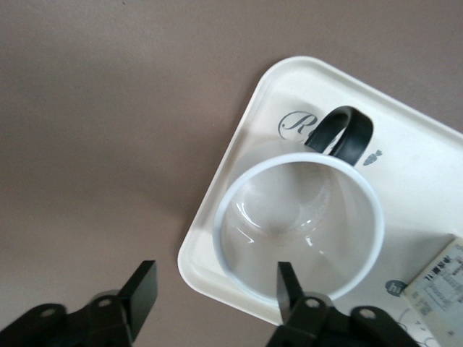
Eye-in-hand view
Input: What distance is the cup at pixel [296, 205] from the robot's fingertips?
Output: approx. 108 millimeters
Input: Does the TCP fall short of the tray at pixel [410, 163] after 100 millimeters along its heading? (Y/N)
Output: N
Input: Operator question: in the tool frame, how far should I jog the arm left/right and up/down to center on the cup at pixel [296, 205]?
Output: right by 65 millimeters and up by 30 millimeters
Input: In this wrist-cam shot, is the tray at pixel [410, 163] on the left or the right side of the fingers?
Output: right
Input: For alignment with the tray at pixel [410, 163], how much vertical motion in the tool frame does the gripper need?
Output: up by 67 millimeters
